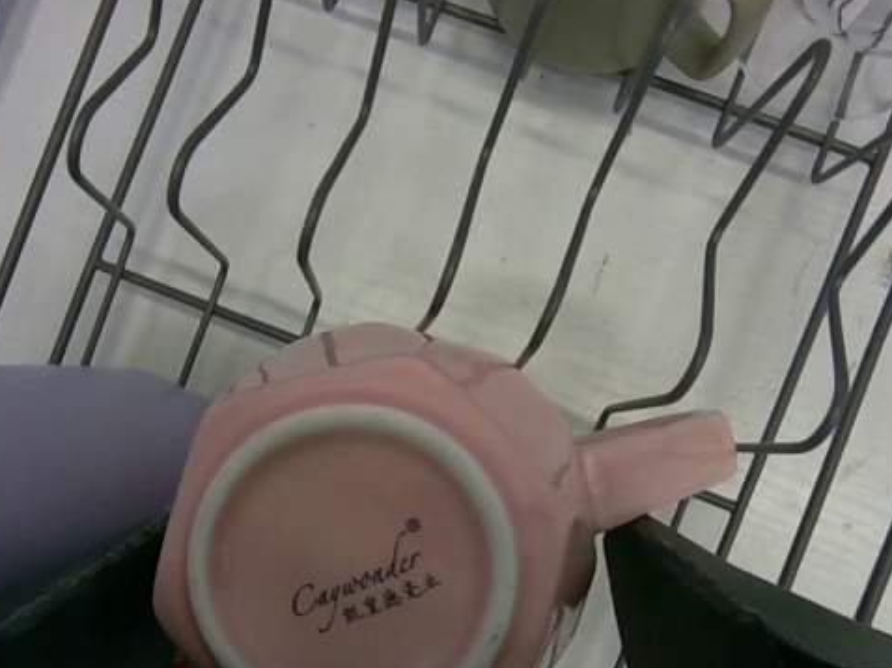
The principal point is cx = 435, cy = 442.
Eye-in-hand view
Question: Estimate the position of the pink mug with respect to the gripper's fingertips: three numbers x, y, z in centimetres, camera axes x right, y down, z forward.
Answer: (0.0, -0.6, -4.2)

